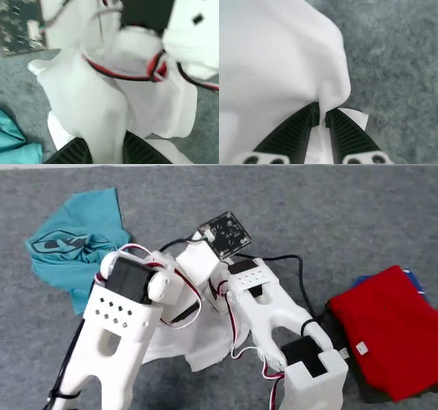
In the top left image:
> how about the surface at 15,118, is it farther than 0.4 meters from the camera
No
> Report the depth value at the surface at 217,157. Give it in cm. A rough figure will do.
Depth: 25 centimeters.
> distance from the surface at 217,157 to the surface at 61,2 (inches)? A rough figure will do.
approx 9 inches
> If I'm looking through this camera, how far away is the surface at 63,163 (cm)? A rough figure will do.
It's 10 centimeters away.
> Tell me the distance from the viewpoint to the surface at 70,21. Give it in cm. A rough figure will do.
The depth is 24 centimeters.
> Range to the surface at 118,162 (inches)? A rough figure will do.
Maybe 5 inches.
